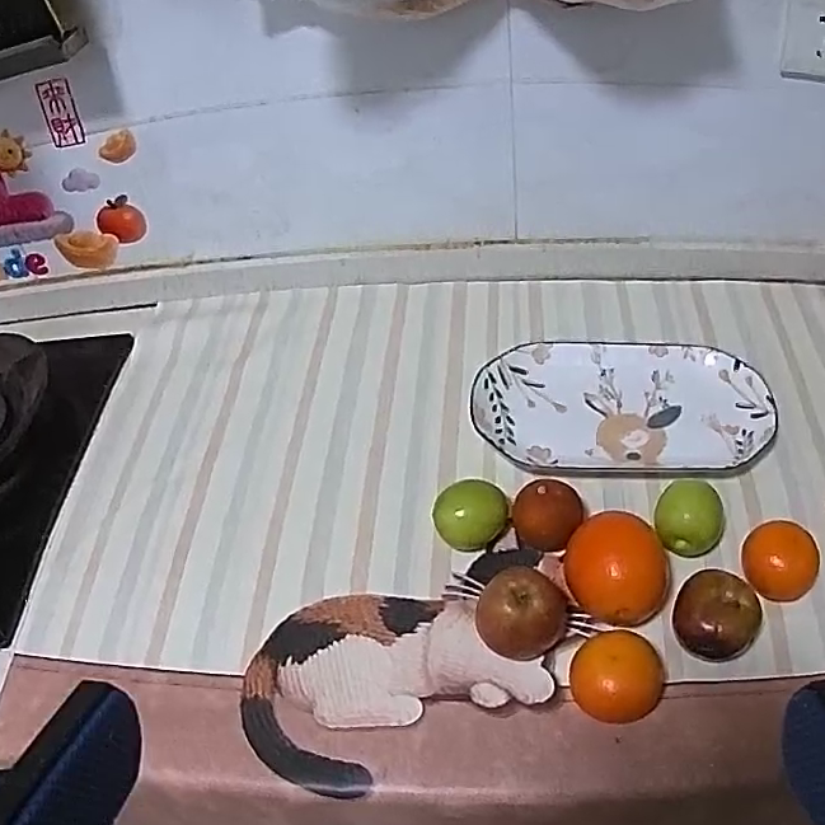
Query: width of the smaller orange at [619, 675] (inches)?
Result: Roughly 2.6 in.
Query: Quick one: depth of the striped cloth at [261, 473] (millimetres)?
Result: The striped cloth at [261, 473] sits about 695 mm away.
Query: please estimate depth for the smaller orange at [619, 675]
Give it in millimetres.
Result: 496 mm, roughly.
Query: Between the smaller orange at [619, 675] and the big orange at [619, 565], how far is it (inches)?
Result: About 3.1 in apart.
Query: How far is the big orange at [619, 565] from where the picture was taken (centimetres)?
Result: It's roughly 53.3 cm from the lens.
